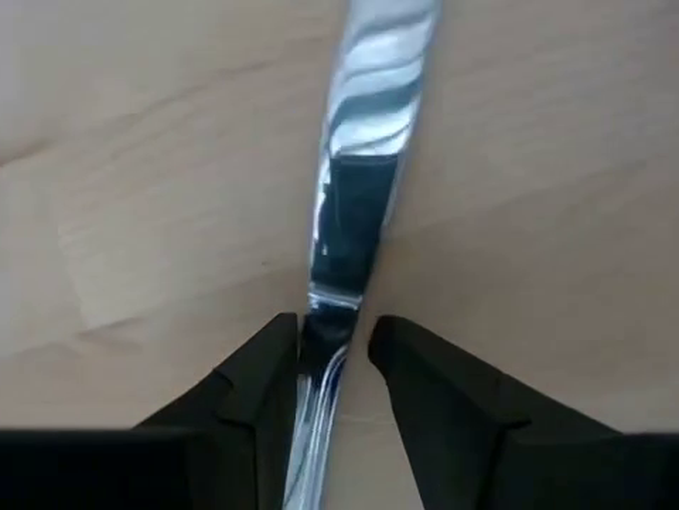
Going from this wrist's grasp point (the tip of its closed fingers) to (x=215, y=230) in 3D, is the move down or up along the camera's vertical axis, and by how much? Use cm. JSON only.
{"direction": "up", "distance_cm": 2.4}

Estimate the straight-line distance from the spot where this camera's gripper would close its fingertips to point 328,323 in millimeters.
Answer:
9

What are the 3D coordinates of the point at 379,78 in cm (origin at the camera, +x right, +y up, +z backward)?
(0.8, 3.6, -9.6)

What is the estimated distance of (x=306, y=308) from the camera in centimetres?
10.2

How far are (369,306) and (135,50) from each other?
7.5 centimetres

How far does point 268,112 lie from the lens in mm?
96

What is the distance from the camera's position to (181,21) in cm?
9.3

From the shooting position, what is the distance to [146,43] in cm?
9.4

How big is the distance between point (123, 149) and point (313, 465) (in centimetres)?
8.3

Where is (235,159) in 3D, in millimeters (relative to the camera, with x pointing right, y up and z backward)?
(-22, 20, -97)

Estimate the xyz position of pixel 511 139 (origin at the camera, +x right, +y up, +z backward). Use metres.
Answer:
(0.035, 0.024, -0.098)

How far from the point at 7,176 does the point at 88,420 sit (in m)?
0.06

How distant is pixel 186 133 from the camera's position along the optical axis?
96 mm

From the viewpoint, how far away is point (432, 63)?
3.79 inches

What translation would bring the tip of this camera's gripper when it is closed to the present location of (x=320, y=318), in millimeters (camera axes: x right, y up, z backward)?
(-6, 4, 8)

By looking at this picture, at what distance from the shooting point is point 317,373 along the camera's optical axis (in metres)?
0.10

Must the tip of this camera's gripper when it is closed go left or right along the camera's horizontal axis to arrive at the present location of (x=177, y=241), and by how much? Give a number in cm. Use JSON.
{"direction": "left", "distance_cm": 3.8}

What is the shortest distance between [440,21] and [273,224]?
5.4cm

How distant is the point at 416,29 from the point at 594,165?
1.83 inches

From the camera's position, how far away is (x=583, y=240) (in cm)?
10.1

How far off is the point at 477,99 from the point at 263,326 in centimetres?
6.4

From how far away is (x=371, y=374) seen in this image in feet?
0.34
